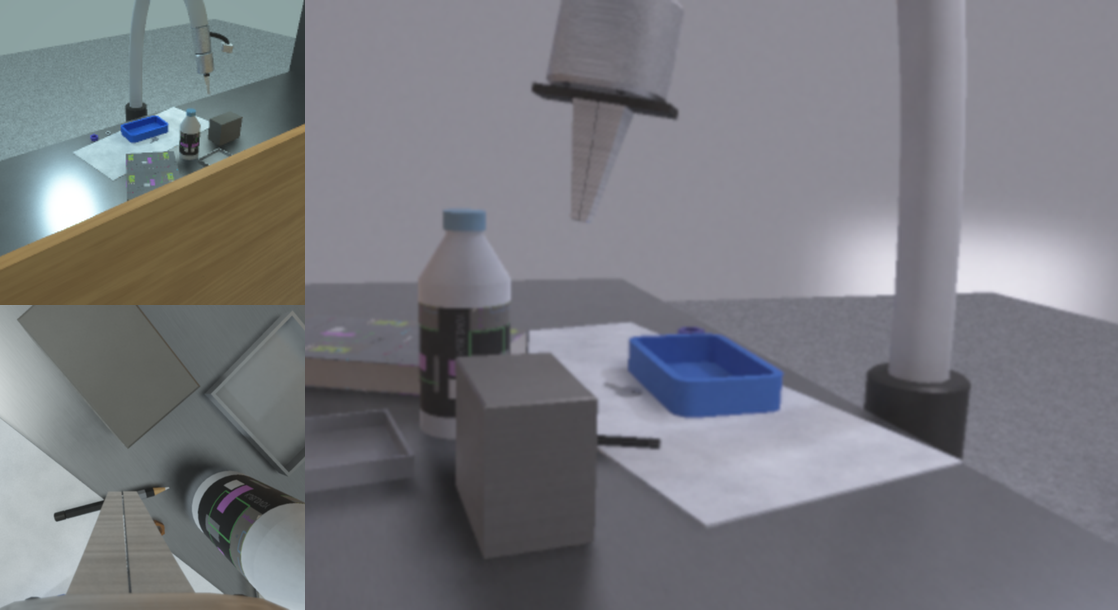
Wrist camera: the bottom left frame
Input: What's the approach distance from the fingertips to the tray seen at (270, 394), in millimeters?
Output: 178 millimeters
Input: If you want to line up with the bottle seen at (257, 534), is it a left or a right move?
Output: right
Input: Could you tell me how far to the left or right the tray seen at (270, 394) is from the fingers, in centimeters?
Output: right: 13.0 centimeters
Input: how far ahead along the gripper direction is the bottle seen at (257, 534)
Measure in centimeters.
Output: 5.8 centimeters
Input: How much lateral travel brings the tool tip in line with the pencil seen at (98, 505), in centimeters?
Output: left: 1.4 centimeters
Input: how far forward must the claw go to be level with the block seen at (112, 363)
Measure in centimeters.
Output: 9.1 centimeters
